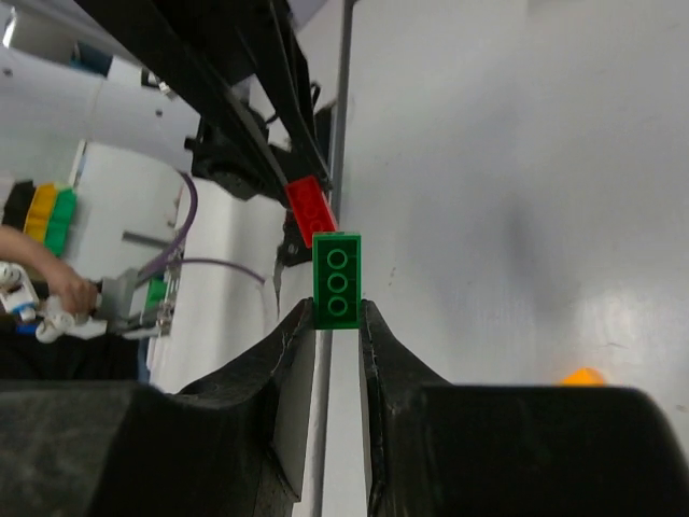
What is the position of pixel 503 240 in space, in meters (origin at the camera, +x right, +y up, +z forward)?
(0.106, 0.011, 0.298)

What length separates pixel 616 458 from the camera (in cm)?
3.0

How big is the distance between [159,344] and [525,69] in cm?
82.4

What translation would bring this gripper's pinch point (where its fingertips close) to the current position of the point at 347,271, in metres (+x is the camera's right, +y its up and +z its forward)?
(0.003, 0.013, -0.003)

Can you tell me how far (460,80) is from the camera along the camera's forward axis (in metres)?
0.372

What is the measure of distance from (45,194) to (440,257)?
2.519m

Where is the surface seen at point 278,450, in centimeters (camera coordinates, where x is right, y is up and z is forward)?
(-1.2, -3.1, 6.8)

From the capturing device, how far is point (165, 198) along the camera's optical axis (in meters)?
2.471

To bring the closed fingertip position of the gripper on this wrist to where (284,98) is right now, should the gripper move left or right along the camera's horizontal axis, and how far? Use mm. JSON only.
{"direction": "left", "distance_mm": 24}

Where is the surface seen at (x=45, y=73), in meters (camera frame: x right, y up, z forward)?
(-0.272, 0.161, 0.369)

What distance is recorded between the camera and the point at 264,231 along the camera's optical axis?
616 mm

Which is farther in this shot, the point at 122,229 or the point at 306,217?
the point at 122,229

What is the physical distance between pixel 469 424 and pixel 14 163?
2.876 metres

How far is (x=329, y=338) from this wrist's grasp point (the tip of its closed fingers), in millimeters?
286

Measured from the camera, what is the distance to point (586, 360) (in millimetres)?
238

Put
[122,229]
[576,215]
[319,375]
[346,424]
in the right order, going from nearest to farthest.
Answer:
[576,215] → [346,424] → [319,375] → [122,229]

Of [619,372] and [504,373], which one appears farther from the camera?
[504,373]

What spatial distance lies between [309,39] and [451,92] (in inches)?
13.66

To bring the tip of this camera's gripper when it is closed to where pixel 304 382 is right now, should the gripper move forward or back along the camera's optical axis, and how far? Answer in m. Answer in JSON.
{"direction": "back", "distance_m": 0.048}

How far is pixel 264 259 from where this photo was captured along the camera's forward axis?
59.3cm

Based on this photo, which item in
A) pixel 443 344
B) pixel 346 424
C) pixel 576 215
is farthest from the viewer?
pixel 346 424

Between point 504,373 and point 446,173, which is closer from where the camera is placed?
point 504,373

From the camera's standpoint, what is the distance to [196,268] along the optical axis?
814mm

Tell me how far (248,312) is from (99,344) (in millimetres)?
708

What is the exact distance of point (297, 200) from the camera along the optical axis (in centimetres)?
20.2

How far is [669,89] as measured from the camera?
0.781 feet

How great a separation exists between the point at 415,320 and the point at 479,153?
0.470 feet
